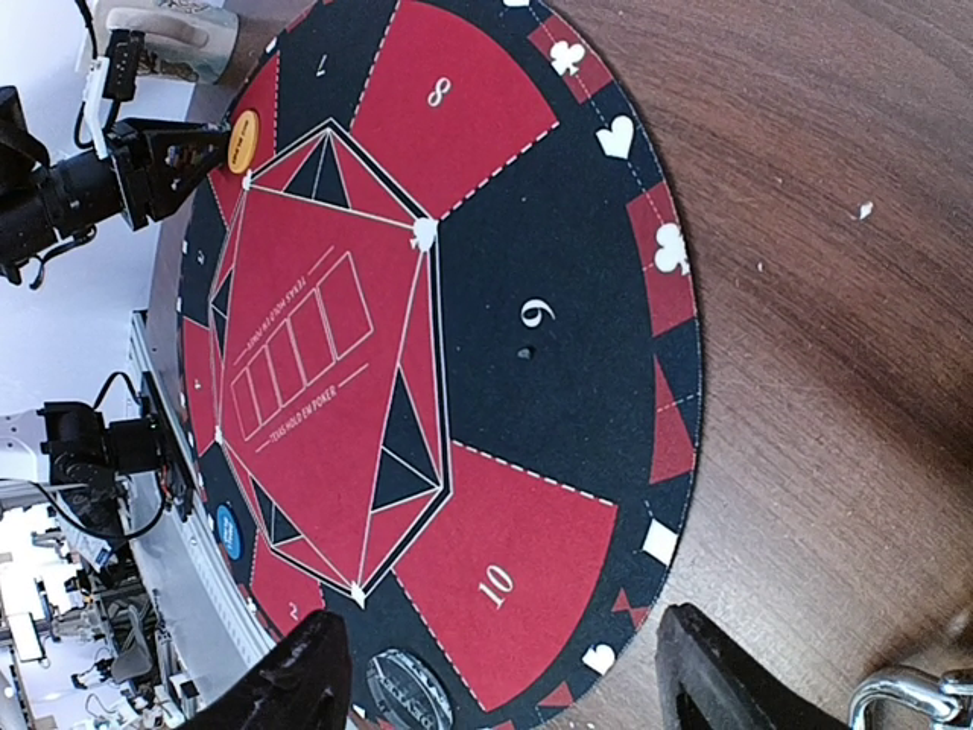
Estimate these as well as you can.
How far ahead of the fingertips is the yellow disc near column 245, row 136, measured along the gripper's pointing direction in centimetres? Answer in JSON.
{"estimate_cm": 30.3}
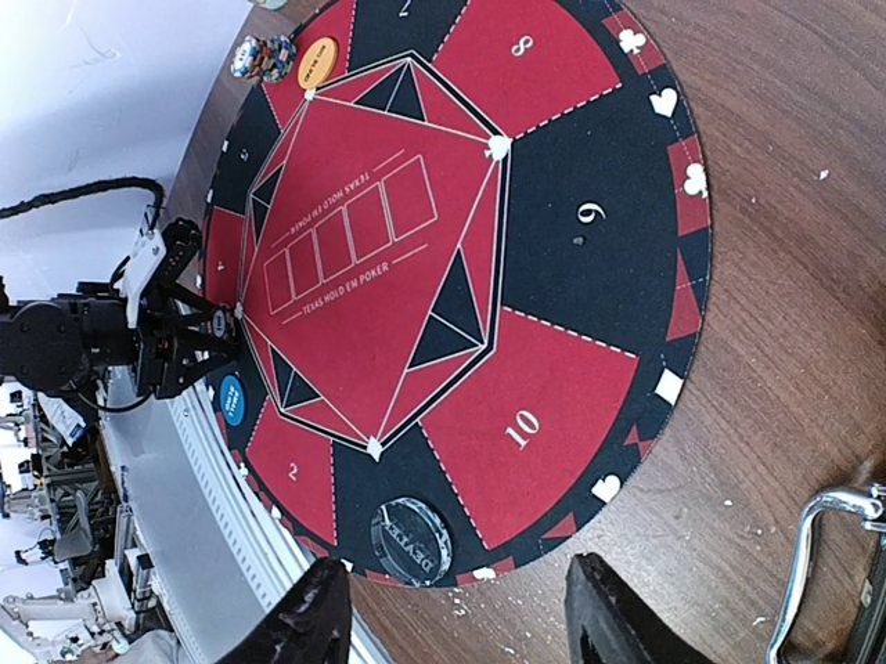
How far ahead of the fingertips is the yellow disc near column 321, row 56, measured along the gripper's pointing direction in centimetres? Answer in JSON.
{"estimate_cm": 33.9}
